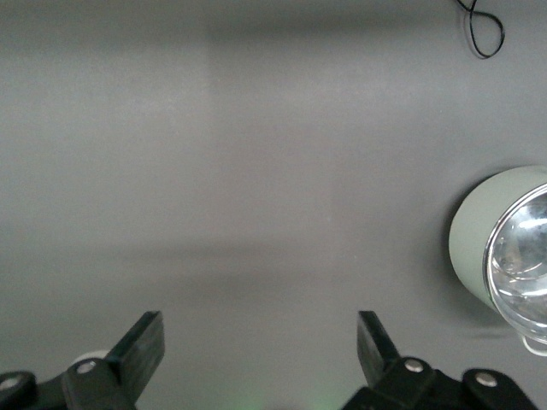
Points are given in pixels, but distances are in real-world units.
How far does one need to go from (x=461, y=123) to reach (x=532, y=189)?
158 millimetres

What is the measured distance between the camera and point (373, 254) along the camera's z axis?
0.60 m

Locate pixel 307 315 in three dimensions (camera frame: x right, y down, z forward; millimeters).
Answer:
(60, 210, 633)

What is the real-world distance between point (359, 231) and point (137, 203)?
0.41 m

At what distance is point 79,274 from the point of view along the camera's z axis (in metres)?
0.65

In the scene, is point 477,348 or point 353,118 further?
point 477,348

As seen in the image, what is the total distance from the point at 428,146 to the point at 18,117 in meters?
0.73

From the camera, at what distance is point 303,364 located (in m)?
0.65

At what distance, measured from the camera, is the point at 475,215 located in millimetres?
510

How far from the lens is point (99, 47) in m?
0.56

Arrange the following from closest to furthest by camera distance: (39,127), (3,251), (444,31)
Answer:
(444,31)
(39,127)
(3,251)

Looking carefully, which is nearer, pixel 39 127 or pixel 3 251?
pixel 39 127

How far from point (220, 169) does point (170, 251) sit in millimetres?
185

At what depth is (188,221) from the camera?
61.3cm

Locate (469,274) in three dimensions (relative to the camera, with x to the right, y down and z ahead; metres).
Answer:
(0.303, 0.107, 0.512)

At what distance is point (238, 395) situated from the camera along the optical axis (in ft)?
2.22

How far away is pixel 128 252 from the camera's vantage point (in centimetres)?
63.3
